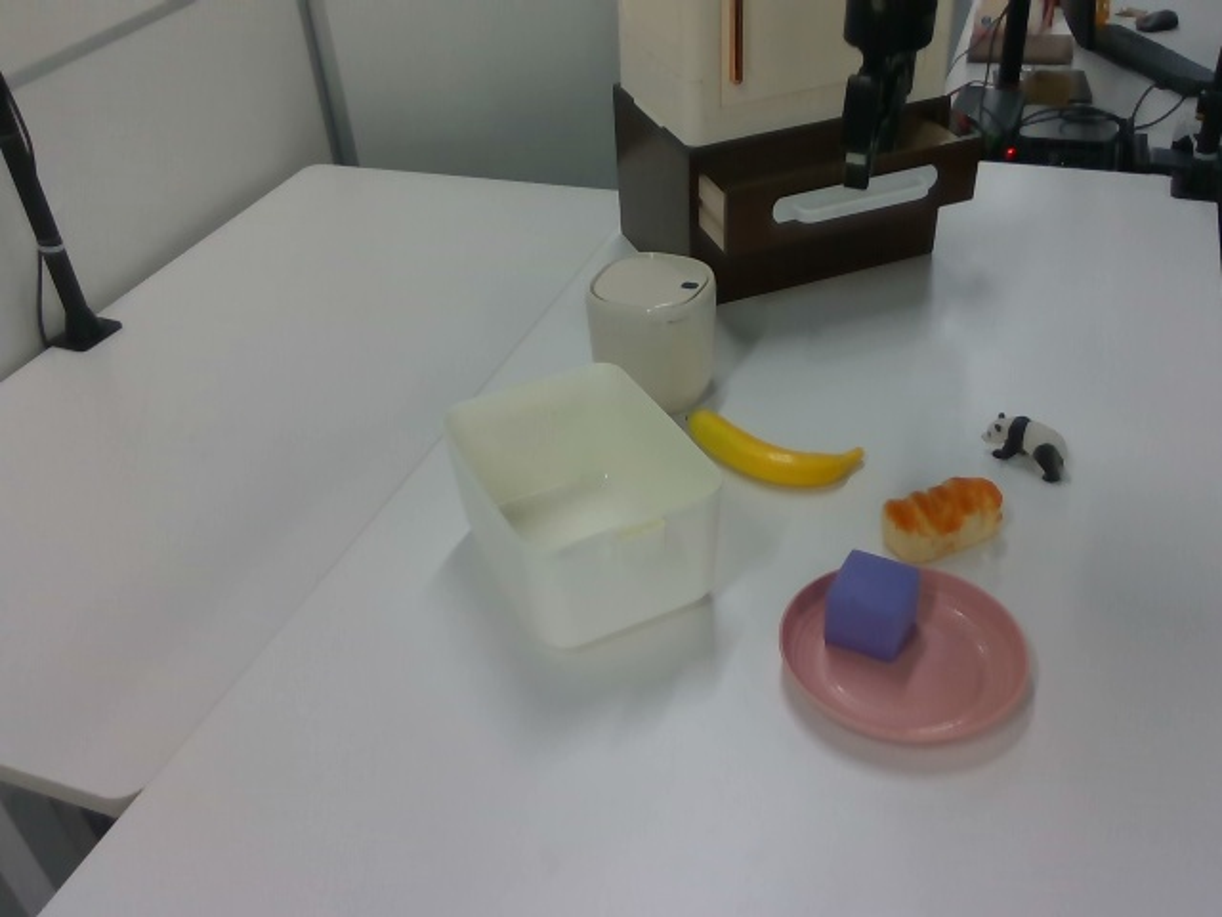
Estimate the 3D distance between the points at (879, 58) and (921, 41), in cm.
3.6
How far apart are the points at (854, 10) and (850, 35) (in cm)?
2.1
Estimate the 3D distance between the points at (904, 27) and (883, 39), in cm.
1.8
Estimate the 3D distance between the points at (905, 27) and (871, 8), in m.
0.032
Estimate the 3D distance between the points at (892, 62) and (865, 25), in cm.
4.1
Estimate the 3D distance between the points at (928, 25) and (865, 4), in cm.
5.6
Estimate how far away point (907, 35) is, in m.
0.953
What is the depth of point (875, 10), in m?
0.947
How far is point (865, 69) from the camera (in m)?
0.975
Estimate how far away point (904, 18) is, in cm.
94.4
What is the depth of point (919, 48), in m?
0.964
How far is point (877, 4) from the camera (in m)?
0.946
